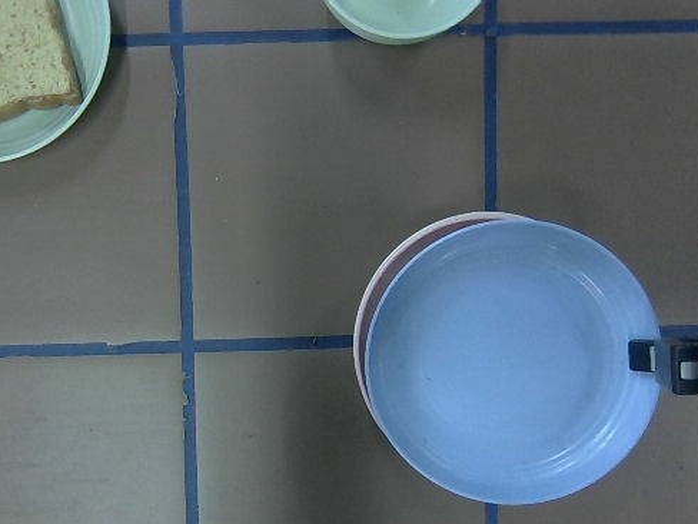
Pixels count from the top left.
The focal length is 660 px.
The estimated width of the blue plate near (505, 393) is 18.7 cm.
